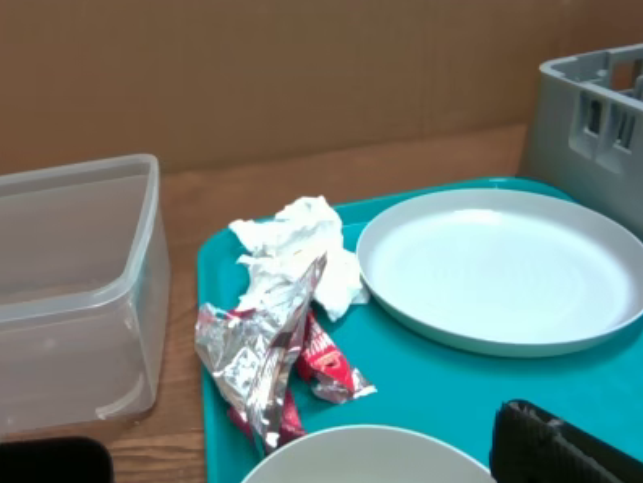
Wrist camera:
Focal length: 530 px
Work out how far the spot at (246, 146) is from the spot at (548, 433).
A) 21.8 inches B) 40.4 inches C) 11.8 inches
A
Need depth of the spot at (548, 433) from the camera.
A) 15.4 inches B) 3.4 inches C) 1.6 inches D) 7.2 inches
B
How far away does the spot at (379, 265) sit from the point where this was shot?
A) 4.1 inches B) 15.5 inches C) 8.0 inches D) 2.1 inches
B
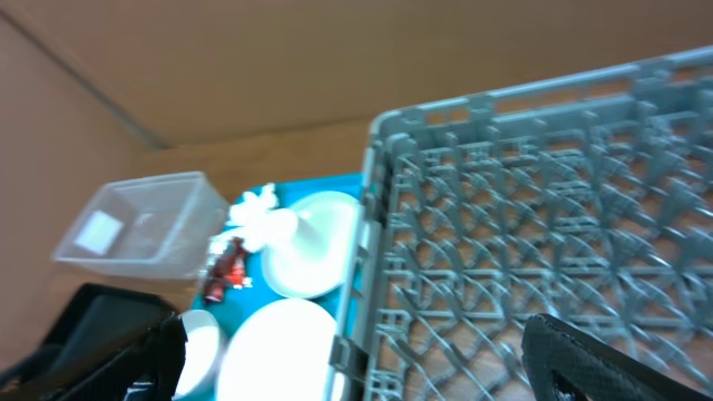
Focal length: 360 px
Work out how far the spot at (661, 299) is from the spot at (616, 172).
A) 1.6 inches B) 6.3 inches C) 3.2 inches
B
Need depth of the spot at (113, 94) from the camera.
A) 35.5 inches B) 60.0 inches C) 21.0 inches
A
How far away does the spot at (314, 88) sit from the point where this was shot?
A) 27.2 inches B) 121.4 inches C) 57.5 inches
A
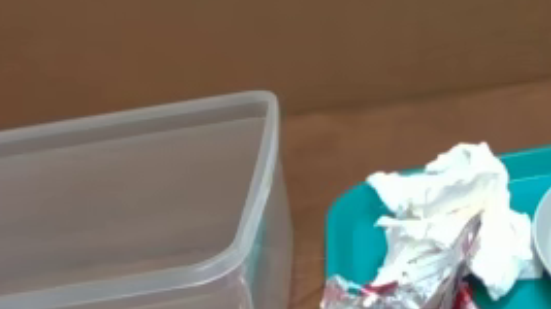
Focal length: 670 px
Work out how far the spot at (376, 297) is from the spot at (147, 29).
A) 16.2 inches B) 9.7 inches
A
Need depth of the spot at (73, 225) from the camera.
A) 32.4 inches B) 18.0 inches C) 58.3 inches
B
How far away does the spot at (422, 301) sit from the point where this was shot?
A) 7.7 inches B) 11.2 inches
B
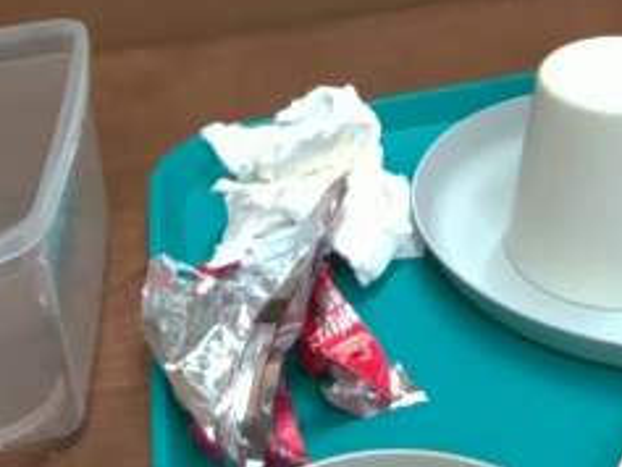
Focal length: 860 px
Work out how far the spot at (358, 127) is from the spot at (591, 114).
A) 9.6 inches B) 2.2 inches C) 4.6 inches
C
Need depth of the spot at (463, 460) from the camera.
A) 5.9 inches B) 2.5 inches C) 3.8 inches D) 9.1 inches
D
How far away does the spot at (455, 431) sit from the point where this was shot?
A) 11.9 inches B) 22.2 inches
A
